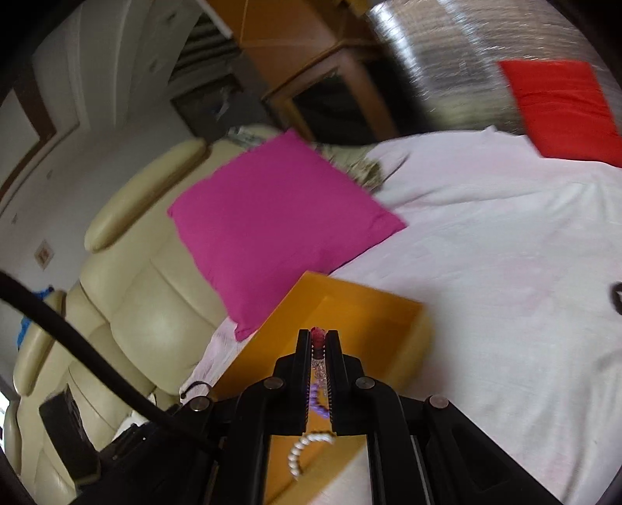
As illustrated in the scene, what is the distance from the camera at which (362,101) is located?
65.0 centimetres

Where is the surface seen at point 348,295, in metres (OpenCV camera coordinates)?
(0.046, 0.030, 0.325)

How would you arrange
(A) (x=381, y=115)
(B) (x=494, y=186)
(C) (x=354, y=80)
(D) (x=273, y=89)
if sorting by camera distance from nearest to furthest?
(B) (x=494, y=186)
(C) (x=354, y=80)
(A) (x=381, y=115)
(D) (x=273, y=89)

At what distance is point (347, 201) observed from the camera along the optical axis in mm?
436

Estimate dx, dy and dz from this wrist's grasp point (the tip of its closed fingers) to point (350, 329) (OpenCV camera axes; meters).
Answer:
(0.047, 0.040, 0.185)

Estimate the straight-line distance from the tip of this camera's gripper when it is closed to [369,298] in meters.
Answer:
0.169

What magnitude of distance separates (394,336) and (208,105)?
5.040 metres

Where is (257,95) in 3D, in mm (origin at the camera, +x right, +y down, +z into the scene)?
(-1073, -3341, 3474)

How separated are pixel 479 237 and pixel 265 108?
15.319 ft

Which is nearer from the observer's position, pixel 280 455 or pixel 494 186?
pixel 280 455

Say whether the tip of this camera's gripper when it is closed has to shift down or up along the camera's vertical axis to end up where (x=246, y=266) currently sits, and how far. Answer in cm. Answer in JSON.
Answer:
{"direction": "up", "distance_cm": 4.9}

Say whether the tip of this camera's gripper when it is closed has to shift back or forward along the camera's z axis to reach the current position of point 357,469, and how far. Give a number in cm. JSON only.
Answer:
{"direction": "forward", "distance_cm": 4.9}

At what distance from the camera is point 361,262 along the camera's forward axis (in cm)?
42.0

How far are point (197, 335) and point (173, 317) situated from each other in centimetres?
6.9

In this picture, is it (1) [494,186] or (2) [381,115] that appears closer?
(1) [494,186]

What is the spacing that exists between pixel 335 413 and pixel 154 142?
461.4cm

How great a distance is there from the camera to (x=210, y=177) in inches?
18.36

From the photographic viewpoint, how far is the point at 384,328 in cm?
28.5

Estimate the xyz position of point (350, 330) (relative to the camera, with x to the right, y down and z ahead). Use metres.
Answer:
(0.048, 0.077, 0.314)

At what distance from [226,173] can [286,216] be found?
18.6 cm

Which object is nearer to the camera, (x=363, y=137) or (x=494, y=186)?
(x=494, y=186)

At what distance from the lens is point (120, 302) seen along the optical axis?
472 millimetres

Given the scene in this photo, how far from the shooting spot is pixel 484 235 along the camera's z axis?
0.996 feet

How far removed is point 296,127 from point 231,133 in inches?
10.84

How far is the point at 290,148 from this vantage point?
0.489 m

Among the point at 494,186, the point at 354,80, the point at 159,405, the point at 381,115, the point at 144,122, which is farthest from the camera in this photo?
the point at 144,122

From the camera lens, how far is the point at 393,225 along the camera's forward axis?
1.444 feet
